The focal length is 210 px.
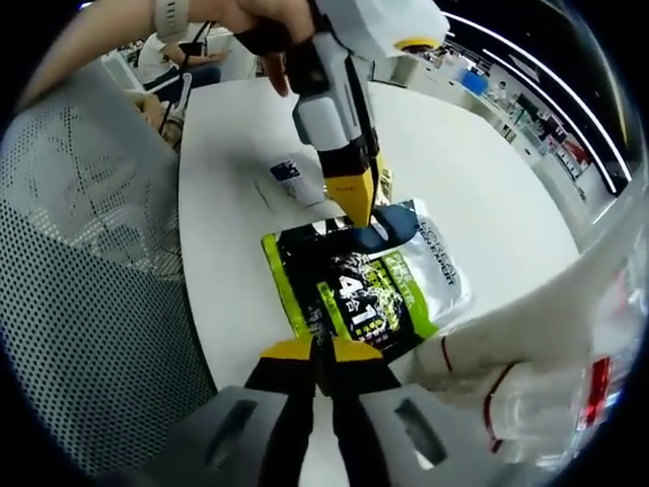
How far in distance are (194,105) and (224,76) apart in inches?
50.55

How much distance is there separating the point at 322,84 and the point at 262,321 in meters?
0.133

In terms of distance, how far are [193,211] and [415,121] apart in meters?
0.391

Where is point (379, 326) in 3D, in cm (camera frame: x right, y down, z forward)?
(3.8, 5.5, 13.0)

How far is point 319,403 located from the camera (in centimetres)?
10.3

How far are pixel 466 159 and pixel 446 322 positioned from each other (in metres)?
0.316

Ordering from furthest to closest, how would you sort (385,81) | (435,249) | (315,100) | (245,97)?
(385,81), (245,97), (435,249), (315,100)

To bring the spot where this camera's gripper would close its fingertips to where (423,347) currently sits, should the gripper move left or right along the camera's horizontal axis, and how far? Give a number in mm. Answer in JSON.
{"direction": "right", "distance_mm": 55}

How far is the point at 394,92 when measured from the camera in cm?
41.0

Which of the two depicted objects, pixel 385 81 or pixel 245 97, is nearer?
pixel 245 97

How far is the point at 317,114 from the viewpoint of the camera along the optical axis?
8.5cm

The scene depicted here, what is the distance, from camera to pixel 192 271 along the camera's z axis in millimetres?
127

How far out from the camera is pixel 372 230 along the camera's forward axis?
0.168m

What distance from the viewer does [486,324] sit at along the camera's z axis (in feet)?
0.248

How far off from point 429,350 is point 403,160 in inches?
8.53

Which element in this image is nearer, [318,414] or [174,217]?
[318,414]

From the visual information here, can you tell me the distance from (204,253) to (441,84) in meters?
2.948

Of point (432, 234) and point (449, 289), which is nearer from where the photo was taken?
point (449, 289)

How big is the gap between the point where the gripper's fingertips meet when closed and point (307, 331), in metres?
0.021

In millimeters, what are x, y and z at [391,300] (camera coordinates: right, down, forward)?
(48, 40, 140)

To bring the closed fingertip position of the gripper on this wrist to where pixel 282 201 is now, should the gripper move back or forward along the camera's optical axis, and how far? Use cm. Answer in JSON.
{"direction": "forward", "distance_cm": 4.3}

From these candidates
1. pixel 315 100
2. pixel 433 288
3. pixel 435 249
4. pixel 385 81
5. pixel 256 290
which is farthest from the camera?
pixel 385 81

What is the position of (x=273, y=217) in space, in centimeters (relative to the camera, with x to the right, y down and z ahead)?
(-3.8, -2.0, 16.1)

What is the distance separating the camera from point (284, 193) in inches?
6.90

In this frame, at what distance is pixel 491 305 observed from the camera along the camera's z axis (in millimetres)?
159

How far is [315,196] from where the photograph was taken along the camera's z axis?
7.07 inches

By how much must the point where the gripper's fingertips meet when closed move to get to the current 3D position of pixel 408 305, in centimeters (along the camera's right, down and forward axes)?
(5.0, -1.0, 1.3)
